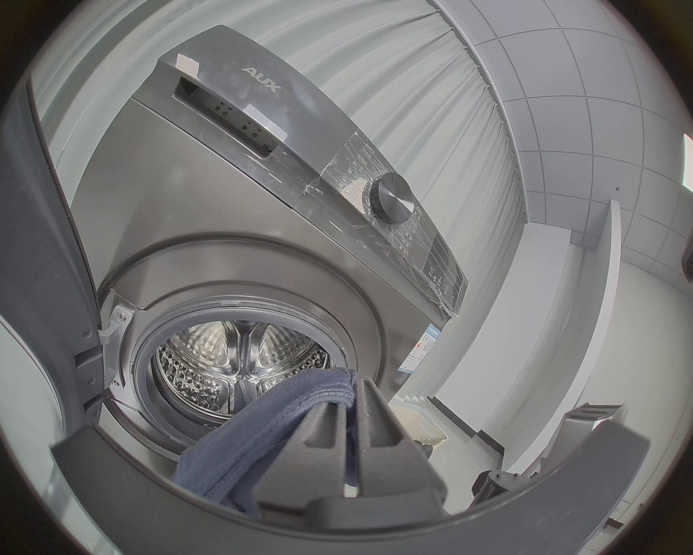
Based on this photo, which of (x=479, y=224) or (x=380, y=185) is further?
(x=479, y=224)

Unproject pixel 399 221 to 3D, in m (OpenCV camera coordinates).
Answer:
(0.061, -0.063, 0.205)

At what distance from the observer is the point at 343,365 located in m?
0.264

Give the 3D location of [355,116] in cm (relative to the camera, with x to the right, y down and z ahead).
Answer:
(4.2, -73.6, 69.9)

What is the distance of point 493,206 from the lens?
1.407 m

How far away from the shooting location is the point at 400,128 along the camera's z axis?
80.4 centimetres

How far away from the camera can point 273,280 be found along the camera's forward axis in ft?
0.634

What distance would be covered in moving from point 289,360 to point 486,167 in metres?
1.929

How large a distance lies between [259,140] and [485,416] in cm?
276.2

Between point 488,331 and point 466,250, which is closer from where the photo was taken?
point 466,250

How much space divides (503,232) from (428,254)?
2.161m

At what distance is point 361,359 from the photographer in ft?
0.944

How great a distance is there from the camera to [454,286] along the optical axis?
0.336 metres

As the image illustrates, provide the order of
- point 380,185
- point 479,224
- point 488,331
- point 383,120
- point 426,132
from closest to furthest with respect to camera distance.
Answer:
point 380,185 < point 383,120 < point 426,132 < point 479,224 < point 488,331

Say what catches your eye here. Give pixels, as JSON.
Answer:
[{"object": "cloth", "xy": [266, 433]}]

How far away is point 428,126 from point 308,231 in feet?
3.988

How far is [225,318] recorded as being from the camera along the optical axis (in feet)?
0.564

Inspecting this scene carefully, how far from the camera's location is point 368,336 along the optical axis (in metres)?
0.276
